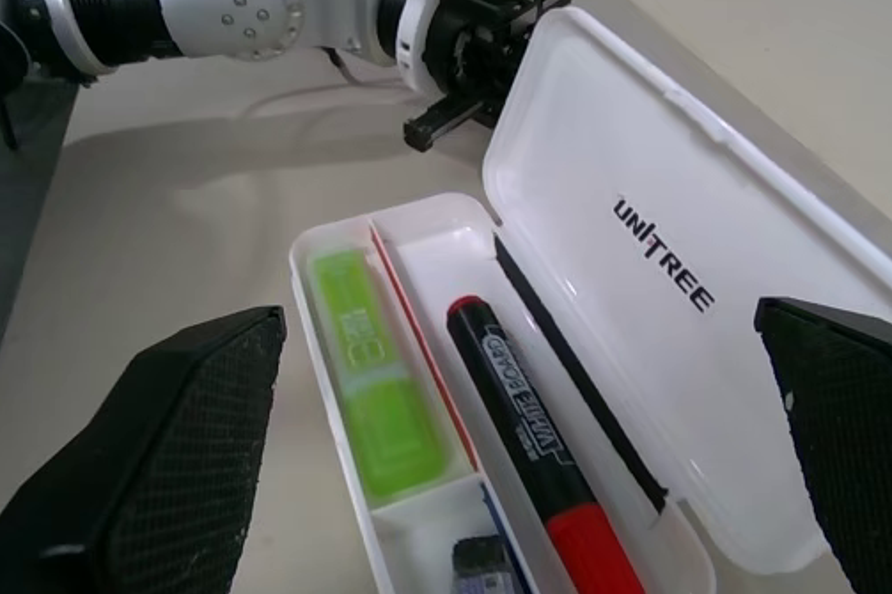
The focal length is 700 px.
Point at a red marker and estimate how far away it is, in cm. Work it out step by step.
Position in the image: (577, 523)
Endpoints: (522, 477), (570, 453)
Size in the image = sqrt((570 - 522)^2 + (477 - 453)^2) = 54 px
True size: about 1.6 cm
Distance from the camera = focal length * true size / size in the image = 700 * 1.6 / 54 = 20.7 cm
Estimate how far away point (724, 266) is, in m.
0.20
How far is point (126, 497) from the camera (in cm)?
5.8
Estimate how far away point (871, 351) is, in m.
0.07
